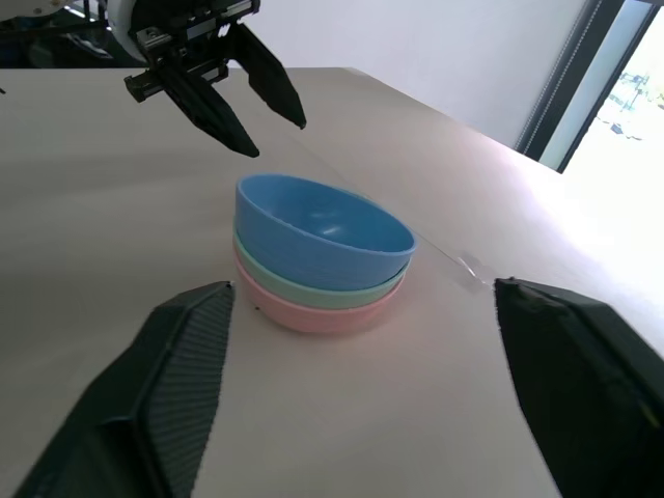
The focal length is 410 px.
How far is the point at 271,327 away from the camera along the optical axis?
298 millimetres

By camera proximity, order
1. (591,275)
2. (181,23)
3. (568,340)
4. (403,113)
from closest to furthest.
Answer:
(568,340)
(181,23)
(591,275)
(403,113)

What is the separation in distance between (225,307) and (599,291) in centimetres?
45.9

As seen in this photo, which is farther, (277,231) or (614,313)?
(277,231)

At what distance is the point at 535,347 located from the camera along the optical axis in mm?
80

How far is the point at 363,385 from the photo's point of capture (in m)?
0.277

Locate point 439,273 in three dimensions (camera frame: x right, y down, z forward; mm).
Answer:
(109, 24, 396)

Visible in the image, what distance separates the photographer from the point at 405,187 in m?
0.524

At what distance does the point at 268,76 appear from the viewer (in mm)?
274

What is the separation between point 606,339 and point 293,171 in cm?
44.9

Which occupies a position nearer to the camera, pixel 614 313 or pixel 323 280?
pixel 614 313

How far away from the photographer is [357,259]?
0.253 m

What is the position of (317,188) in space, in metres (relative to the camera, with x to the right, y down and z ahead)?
(-0.007, -0.051, 0.349)

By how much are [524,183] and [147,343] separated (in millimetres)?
652

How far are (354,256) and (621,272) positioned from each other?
39.0 centimetres

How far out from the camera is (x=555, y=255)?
468mm

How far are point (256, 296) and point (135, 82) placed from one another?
158mm

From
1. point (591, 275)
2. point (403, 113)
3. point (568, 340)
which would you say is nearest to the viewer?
point (568, 340)

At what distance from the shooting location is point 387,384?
28.1 cm

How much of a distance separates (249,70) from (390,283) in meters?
0.176

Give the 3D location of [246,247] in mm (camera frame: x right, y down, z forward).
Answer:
(-53, -1, 272)

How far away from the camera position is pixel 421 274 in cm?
38.9

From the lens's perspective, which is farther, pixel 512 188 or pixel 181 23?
pixel 512 188
